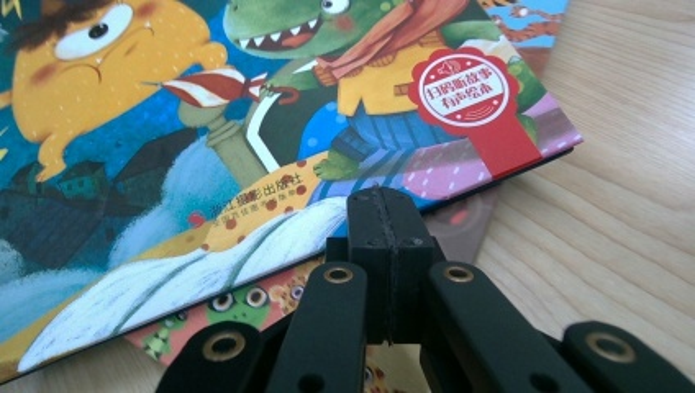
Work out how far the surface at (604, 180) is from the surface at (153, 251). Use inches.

Somewhere around 6.2 in.

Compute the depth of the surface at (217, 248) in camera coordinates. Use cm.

I'd estimate 9.7 cm.

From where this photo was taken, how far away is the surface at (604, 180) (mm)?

Roughly 134 mm from the viewpoint.

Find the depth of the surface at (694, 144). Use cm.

Close to 13.7 cm.

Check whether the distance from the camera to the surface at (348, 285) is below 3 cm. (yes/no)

No.

